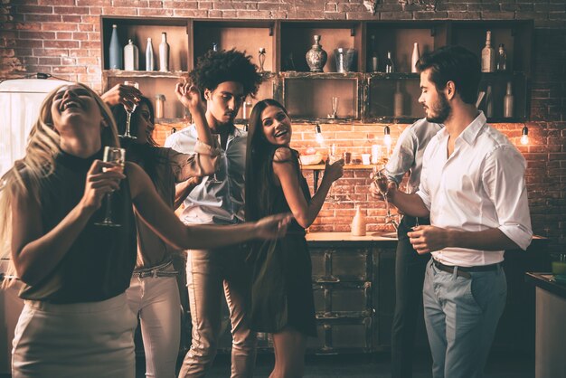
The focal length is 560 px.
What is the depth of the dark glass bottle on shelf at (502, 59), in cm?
483.6
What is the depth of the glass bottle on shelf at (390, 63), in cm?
477.7
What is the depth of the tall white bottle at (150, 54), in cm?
470.3
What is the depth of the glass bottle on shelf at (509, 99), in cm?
475.4
